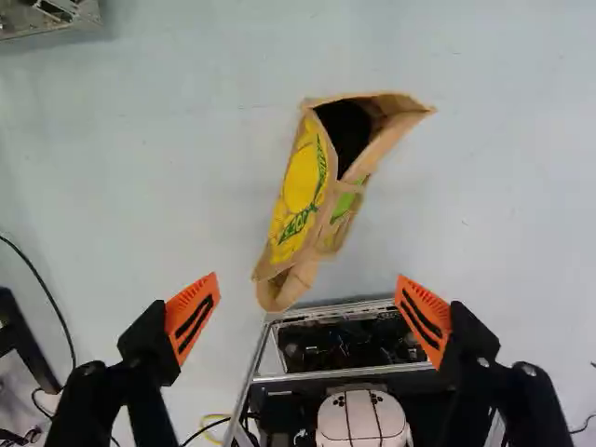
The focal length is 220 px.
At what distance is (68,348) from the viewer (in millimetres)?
970

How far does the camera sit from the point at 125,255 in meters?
0.780

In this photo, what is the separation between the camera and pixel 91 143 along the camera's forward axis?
65.8cm

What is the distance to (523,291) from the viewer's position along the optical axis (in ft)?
2.384

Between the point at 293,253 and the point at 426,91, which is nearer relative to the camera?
the point at 293,253

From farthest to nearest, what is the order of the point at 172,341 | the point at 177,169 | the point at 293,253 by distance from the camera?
the point at 177,169 → the point at 293,253 → the point at 172,341

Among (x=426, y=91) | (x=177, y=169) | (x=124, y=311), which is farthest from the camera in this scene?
(x=124, y=311)

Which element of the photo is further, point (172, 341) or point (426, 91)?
point (426, 91)

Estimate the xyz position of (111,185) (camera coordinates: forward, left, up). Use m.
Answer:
(0.698, 0.619, 0.148)

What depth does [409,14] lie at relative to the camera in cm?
49.8

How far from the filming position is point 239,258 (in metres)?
0.751

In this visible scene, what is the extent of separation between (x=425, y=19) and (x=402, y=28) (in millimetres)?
52

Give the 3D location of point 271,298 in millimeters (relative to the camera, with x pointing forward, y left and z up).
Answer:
(482, 75, -143)

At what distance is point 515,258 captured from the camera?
0.690 metres

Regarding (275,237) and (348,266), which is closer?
(275,237)

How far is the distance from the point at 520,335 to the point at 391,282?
531 mm

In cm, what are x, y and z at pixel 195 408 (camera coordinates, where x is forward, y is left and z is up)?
(103.1, 52.3, -83.0)

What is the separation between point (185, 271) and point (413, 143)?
82.7 cm

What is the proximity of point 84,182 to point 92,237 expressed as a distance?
19.6 centimetres

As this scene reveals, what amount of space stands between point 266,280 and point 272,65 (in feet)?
1.734

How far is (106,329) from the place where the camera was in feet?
2.977

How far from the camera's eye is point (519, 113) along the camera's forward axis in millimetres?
552

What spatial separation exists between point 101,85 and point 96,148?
0.181 m
